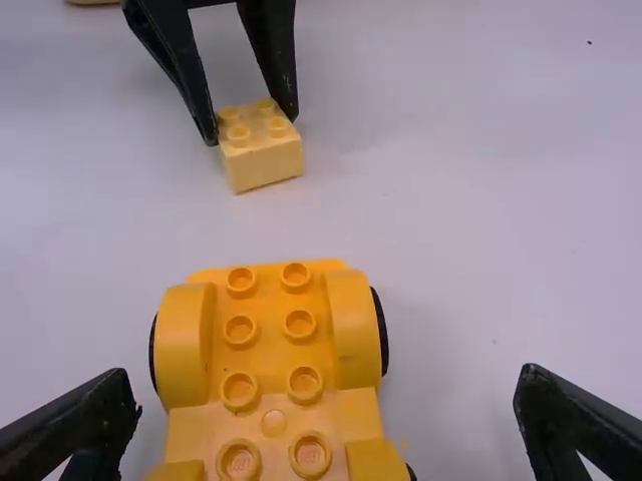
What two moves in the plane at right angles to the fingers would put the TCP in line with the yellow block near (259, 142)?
left 3 cm and up 4 cm

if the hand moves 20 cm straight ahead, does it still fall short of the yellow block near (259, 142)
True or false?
false

